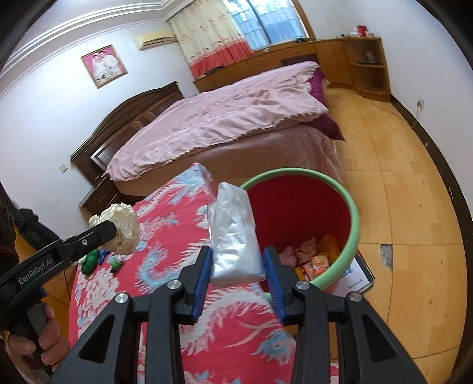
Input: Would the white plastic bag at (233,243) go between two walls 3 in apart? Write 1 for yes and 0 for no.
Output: 1
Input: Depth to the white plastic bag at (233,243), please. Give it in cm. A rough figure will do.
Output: 11
